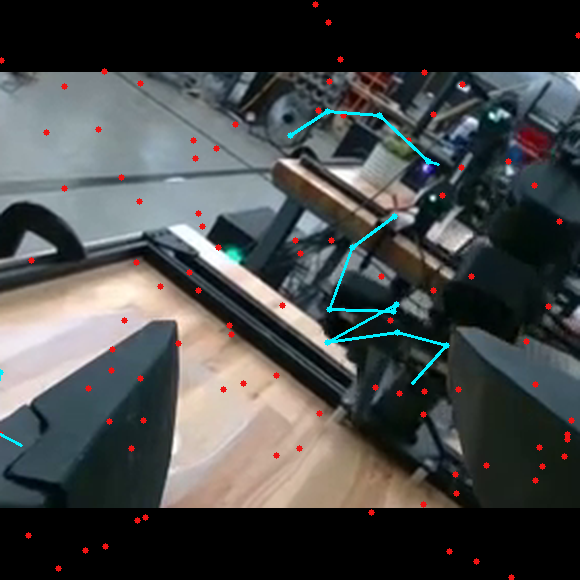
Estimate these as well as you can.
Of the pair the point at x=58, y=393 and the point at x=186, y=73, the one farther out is the point at x=186, y=73.
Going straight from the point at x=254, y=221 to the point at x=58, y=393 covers 2.45 m.
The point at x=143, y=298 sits 0.76 m from the camera.
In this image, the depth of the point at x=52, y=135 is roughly 3.68 m.
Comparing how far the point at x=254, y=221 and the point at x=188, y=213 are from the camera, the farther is the point at x=188, y=213.
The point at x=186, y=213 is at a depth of 3.82 m.
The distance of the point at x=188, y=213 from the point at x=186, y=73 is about 2.07 m.
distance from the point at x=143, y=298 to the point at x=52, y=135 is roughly 3.27 m
